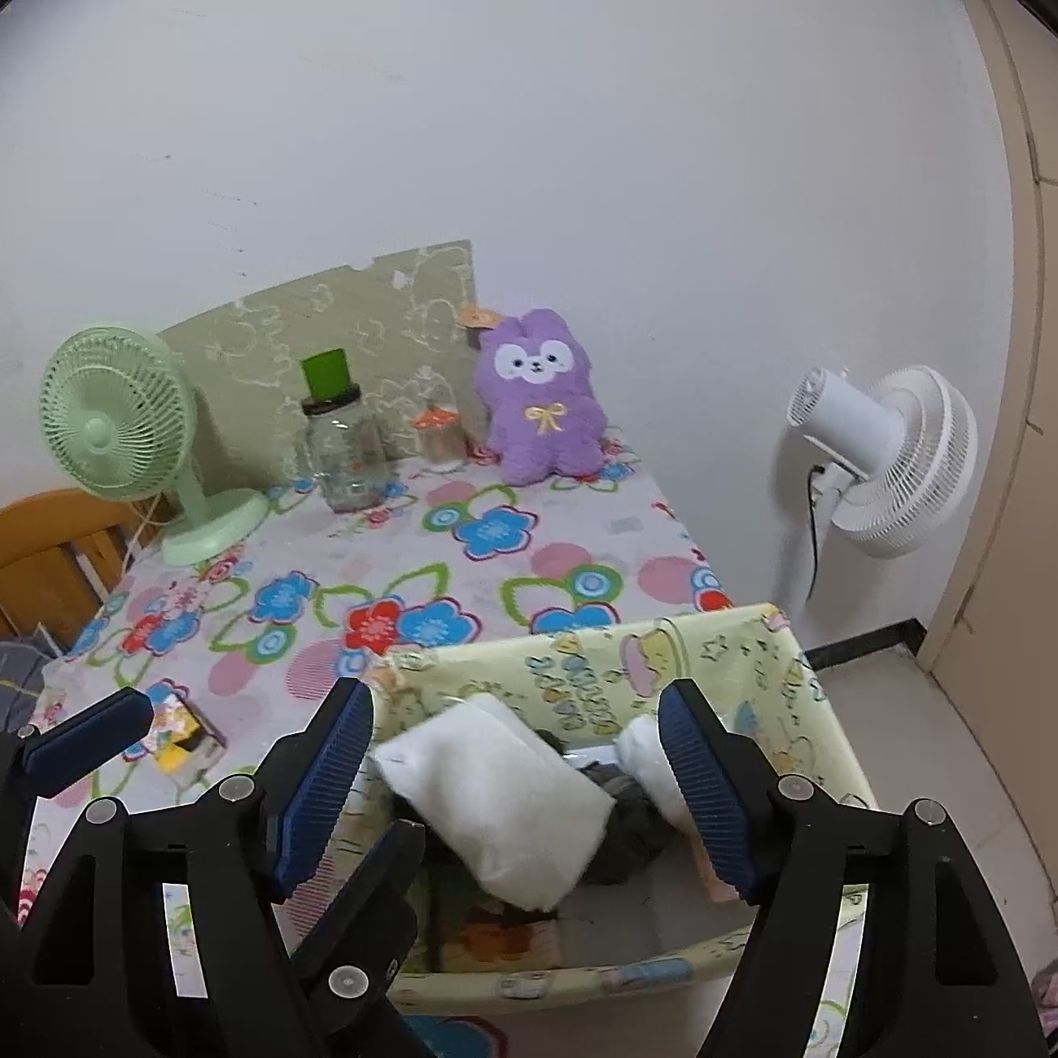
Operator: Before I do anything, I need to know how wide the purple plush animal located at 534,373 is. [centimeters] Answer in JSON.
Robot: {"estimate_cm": 12.1}
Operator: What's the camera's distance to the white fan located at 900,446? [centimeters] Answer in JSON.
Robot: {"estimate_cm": 50.2}
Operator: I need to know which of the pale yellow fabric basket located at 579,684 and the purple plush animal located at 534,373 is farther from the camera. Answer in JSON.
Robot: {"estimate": "purple plush animal"}
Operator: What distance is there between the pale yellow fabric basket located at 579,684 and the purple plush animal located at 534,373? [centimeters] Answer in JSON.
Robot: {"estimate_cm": 40.6}
